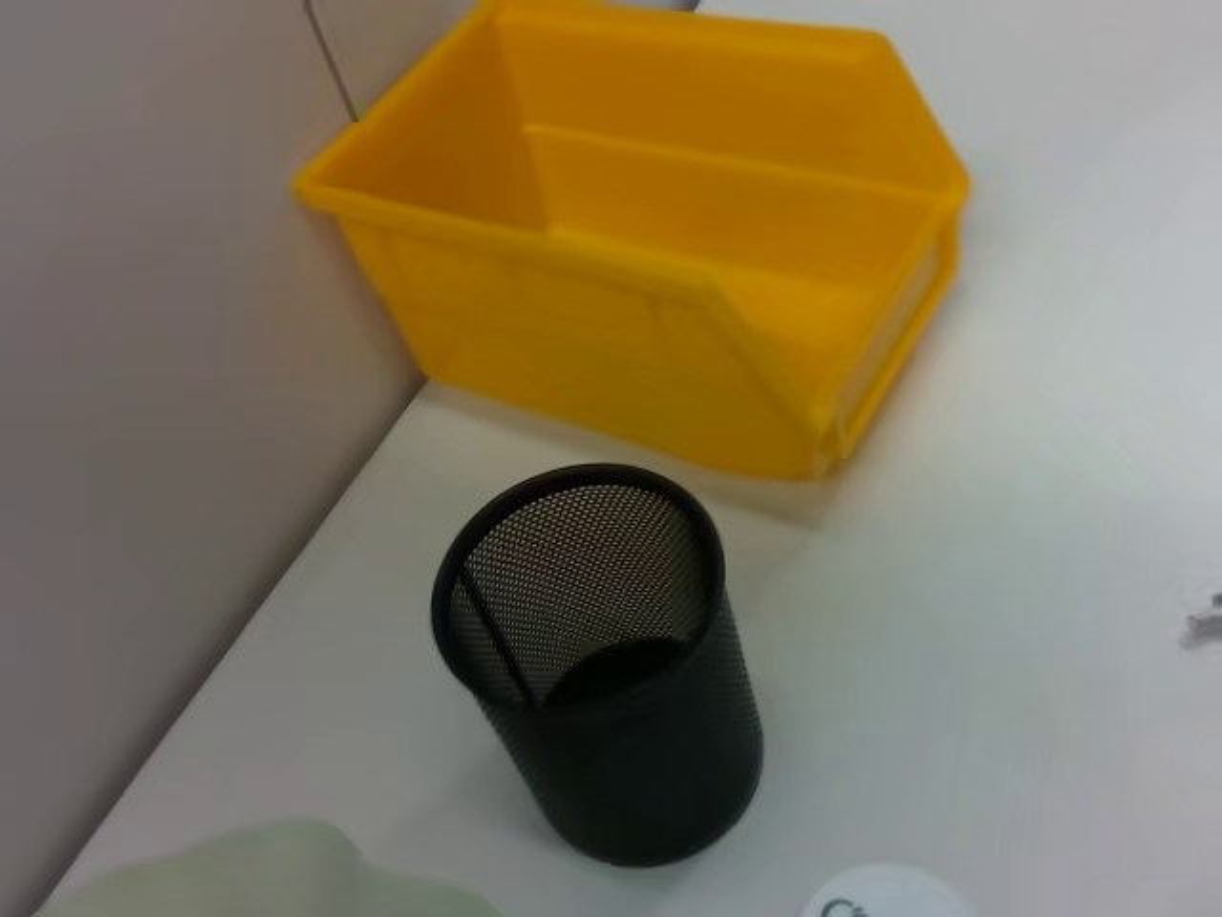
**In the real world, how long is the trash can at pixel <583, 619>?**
5.0 in.

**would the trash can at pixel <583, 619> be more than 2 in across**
Yes.

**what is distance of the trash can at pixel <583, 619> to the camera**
15.8 in.

